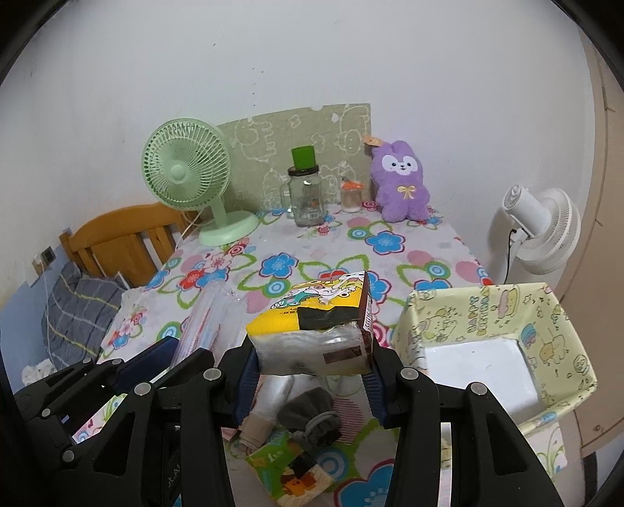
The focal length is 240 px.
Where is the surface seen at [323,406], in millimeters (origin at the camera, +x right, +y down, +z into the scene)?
(13, 132, 201)

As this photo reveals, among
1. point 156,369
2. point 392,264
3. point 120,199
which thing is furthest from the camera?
point 120,199

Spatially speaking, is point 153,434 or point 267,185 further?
point 267,185

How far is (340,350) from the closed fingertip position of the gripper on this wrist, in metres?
0.049

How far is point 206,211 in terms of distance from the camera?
0.717 meters

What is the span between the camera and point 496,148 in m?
0.510

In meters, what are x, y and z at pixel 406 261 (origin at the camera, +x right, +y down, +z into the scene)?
(0.177, -0.011, 0.416)

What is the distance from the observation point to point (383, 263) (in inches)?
16.51

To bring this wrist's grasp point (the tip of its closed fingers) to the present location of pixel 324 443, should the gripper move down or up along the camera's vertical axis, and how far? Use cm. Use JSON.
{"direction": "down", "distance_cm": 12.8}

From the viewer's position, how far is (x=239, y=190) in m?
0.673

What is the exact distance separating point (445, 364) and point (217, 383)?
26.1 centimetres

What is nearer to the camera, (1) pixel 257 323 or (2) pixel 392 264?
(1) pixel 257 323

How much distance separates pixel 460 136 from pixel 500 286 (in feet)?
1.845

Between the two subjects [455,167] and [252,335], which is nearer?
[252,335]

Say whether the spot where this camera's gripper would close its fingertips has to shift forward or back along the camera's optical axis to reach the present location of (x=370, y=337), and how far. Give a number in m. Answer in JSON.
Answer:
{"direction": "back", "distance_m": 0.044}

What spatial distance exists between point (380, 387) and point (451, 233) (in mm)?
509

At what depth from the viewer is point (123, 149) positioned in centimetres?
56.9

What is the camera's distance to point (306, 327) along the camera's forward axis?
87 mm

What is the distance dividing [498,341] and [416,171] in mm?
434

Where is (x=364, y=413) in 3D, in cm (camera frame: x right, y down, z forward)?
(5.8, 15.5, 21.7)

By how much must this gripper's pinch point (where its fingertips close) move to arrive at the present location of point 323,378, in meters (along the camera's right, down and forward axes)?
(0.014, 0.094, 0.132)

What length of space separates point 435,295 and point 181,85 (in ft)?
2.565

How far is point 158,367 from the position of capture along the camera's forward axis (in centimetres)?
12.0

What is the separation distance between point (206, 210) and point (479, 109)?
0.913 meters

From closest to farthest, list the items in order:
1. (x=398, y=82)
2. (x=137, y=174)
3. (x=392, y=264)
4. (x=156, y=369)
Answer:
(x=156, y=369) → (x=392, y=264) → (x=398, y=82) → (x=137, y=174)

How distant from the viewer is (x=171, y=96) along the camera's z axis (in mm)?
486

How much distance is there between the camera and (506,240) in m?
0.692
